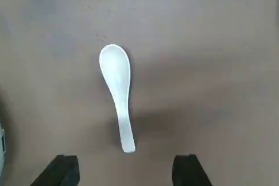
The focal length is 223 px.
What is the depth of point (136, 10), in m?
0.267
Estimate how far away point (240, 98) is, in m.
0.290
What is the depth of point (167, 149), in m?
0.305
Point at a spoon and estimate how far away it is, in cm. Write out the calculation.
Pixel: (119, 94)
Opposite edges: (109, 44), (135, 147)
Span in the image = √((135 − 109)² + (147 − 44)²) = 106 px
Physical span ≈ 14.1 cm
Depth = focal length × physical span ÷ span in the image = 223 × 14.1 ÷ 106 = 29.7 cm
